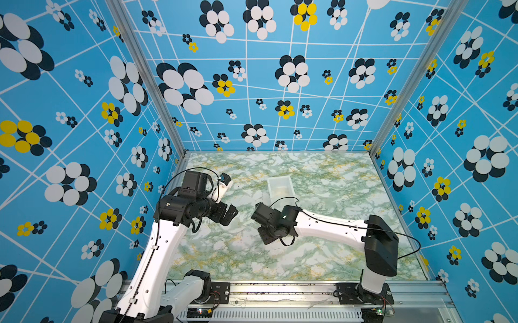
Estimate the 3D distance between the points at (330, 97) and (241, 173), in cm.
61.1
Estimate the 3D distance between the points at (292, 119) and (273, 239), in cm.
67.0
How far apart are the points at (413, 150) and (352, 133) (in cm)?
31.6
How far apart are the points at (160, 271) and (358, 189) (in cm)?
96.7
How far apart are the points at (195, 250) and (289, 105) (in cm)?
82.3
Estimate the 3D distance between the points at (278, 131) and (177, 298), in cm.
90.3
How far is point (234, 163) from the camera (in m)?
1.18
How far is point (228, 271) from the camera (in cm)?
80.7
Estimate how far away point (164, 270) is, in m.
0.41
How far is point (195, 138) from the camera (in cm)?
119.7
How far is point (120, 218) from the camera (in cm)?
76.0
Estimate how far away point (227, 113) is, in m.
1.07
